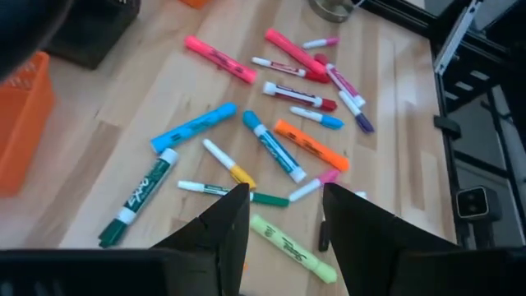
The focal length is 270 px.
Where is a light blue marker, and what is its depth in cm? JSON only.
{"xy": [173, 138], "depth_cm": 32.2}
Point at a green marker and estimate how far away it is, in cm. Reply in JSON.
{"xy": [261, 198], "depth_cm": 33.0}
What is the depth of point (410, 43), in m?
0.598
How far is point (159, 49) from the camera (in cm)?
39.0
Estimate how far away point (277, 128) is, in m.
0.377
